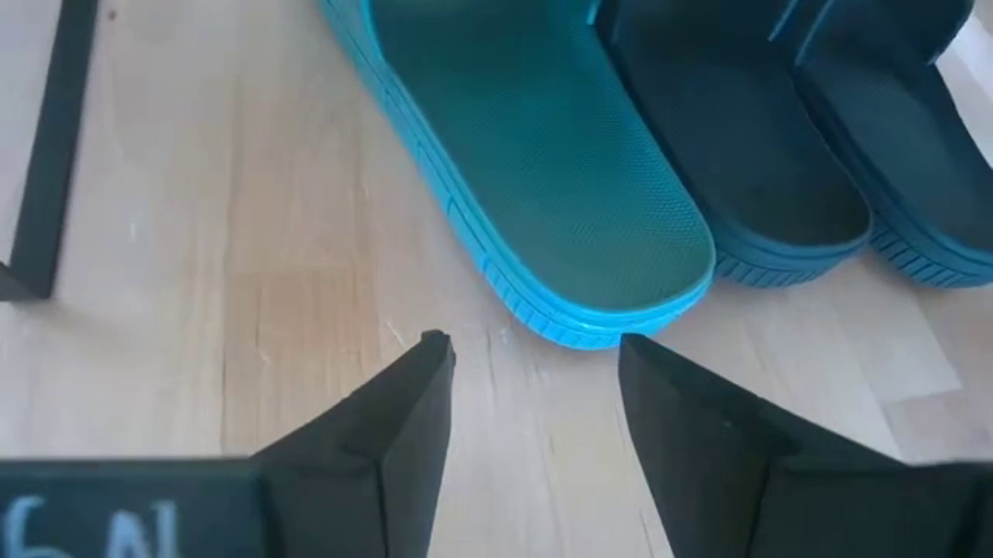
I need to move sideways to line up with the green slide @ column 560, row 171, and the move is 12 mm to the right.
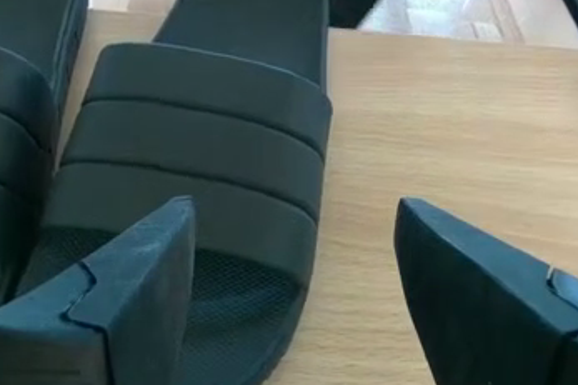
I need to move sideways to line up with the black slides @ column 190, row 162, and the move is 27 mm to the left.
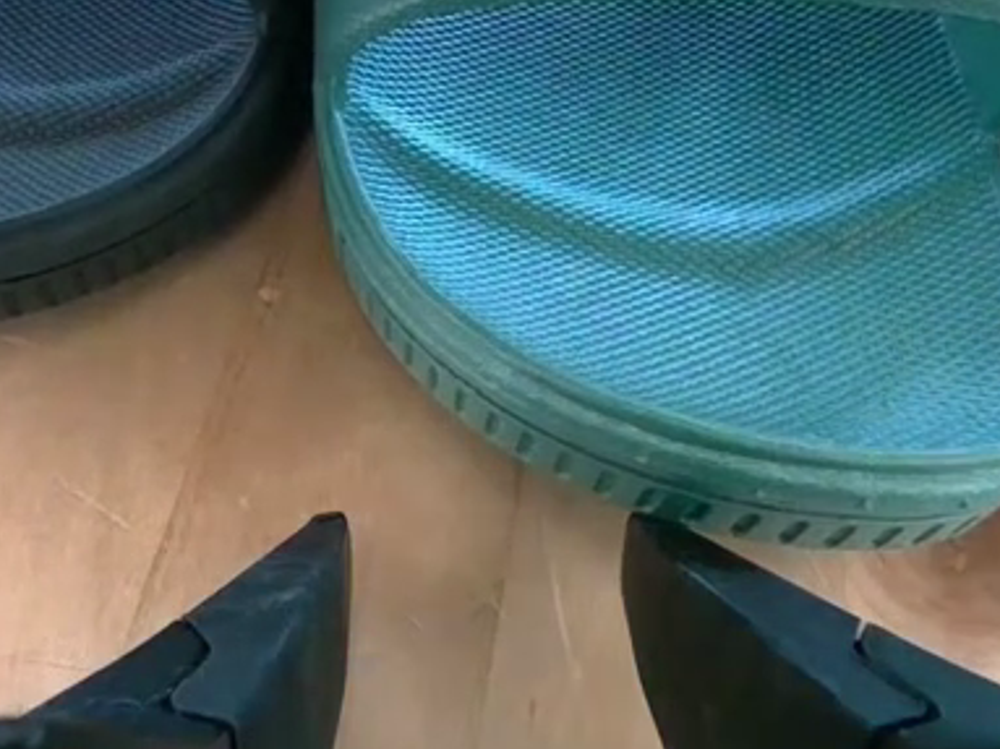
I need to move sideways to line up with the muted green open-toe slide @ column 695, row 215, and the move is 29 mm to the right.
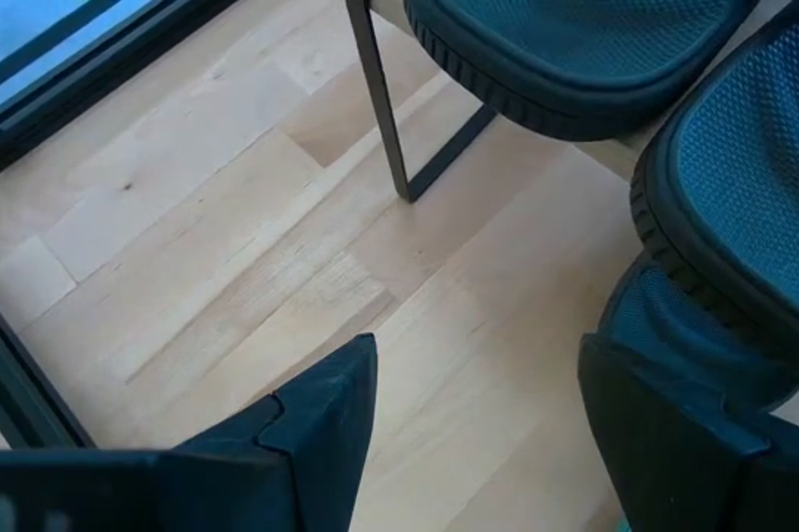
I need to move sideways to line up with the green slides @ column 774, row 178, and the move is 58 mm to the right.
